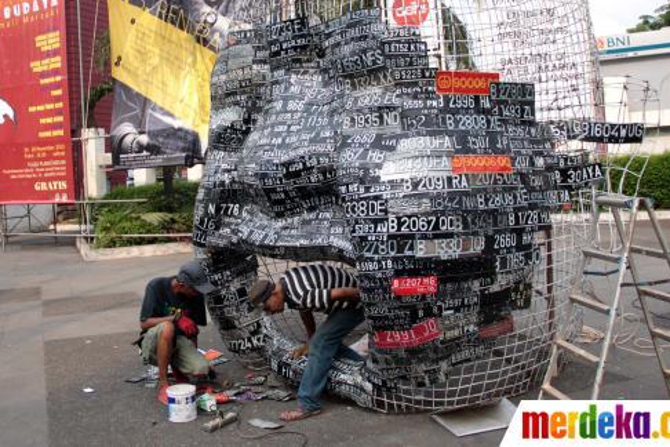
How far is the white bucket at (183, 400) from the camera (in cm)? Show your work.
Opposite edges: (181, 383), (181, 423)
Real size ≈ 29.4 cm
Size in the image = 423 - 383 = 40 px
Focal length ≈ 690 px
Distance from the camera = focal length · real size / size in the image = 690 · 29.4 / 40 = 507.1 cm
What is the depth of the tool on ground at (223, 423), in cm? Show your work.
Opposite edges: (203, 429), (237, 413)
Real size ≈ 27.0 cm
Size in the image = √((237 - 203)² + (429 - 413)²) = 38 px
Distance from the camera = focal length · real size / size in the image = 690 · 27.0 / 38 = 490.3 cm
